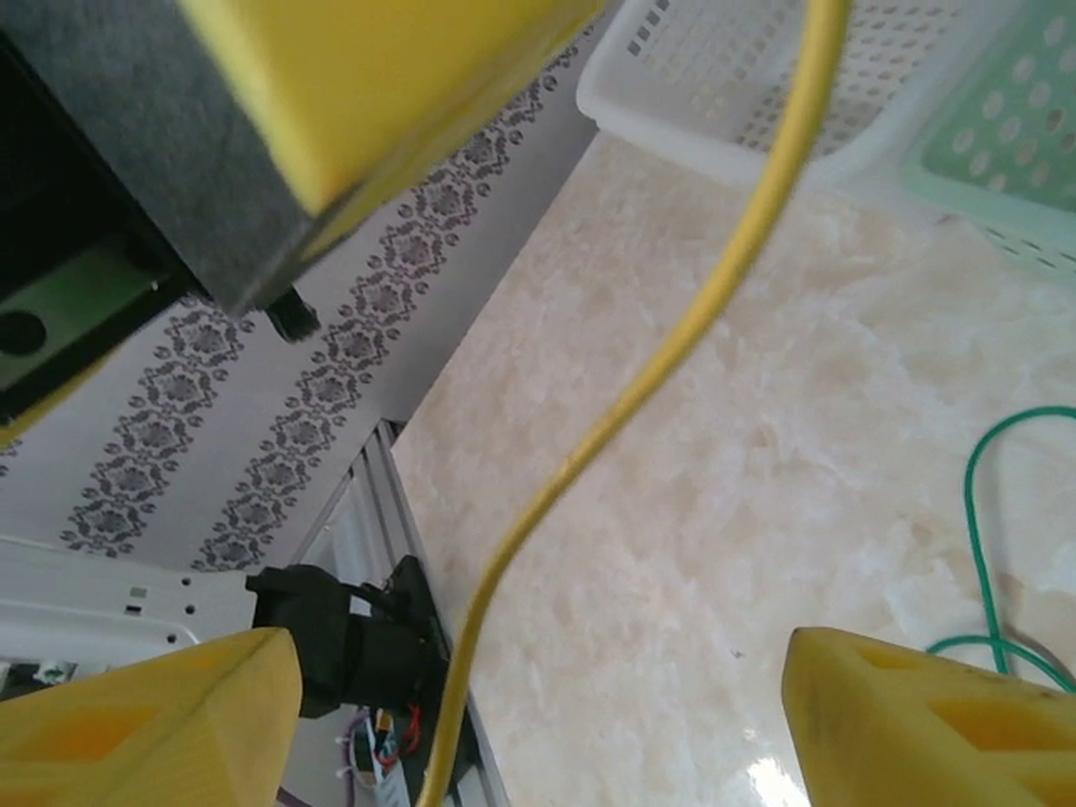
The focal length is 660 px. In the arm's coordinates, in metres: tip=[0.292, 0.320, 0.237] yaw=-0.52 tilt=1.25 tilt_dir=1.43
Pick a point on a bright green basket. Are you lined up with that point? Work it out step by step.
Bright green basket: pixel (996, 160)
Where the gripper would land if lowered vertically: (1058, 784)
Gap right in the picture ~ 0.079 m (measured parallel to the ground, though from here the point appears left of the landing spot)
Gap up in the picture ~ 0.201 m
Picture right, in the arm's axes = (cos(yaw), sin(yaw)) = (cos(-0.52), sin(-0.52)) = (0.868, -0.497)
Picture up, in the arm's axes = (-sin(yaw), cos(yaw)) = (0.497, 0.868)
Move = gap right * picture right + gap up * picture up = 0.079 * (0.868, -0.497) + 0.201 * (0.497, 0.868) = (0.168, 0.135) m
New position = tip + move = (0.292, 0.320) + (0.168, 0.135) = (0.460, 0.455) m
Distance to move = sqrt(0.168**2 + 0.135**2) = 0.216 m
Lined up (within 0.02 m)? 0.216 >= 0.02, so no
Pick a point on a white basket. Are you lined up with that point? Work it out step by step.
White basket: pixel (685, 76)
Where the gripper would land if lowered vertically: (1058, 784)
Gap right in the picture ~ -0.029 m
Gap up in the picture ~ 0.412 m
Picture right, in the arm's axes = (cos(yaw), sin(yaw)) = (cos(-0.52), sin(-0.52)) = (0.868, -0.497)
Picture up, in the arm's axes = (-sin(yaw), cos(yaw)) = (0.497, 0.868)
Move = gap right * picture right + gap up * picture up = -0.029 * (0.868, -0.497) + 0.412 * (0.497, 0.868) = (0.180, 0.372) m
New position = tip + move = (0.292, 0.320) + (0.180, 0.372) = (0.472, 0.692) m
Distance to move = sqrt(0.180**2 + 0.372**2) = 0.413 m
Lined up (within 0.02 m)? 0.413 >= 0.02, so no
